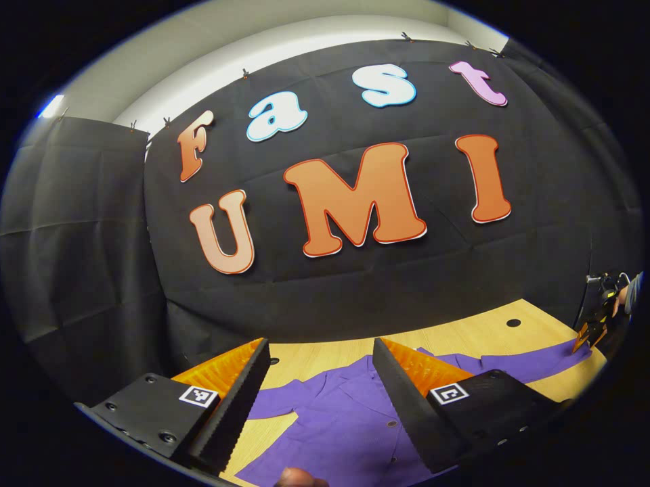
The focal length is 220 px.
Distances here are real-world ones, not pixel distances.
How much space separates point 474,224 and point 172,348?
4.819 feet

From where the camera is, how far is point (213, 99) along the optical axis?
2.360 ft

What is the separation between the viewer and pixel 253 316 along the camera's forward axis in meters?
0.814

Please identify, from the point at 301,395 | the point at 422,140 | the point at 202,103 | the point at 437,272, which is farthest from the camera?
the point at 202,103

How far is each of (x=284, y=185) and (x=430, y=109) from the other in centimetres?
55.8

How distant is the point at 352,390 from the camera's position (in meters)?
0.453

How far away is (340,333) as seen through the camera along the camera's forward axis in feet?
2.504

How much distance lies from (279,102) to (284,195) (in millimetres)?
419

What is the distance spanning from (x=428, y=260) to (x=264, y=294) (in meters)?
0.596

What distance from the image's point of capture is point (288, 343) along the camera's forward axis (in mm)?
837

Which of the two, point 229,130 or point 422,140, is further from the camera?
point 229,130

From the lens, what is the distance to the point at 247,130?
679 mm

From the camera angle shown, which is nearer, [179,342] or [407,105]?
[407,105]

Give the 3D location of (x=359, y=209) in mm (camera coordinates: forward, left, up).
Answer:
(615, -101, 113)

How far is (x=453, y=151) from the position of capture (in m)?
0.511

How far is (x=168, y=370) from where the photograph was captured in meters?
0.703

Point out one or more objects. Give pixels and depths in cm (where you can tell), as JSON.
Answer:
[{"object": "wooden table", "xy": [483, 331], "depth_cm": 53.5}, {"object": "purple buttoned garment", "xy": [348, 419]}]

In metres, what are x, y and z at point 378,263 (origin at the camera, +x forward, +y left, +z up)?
(0.652, -0.167, -0.070)
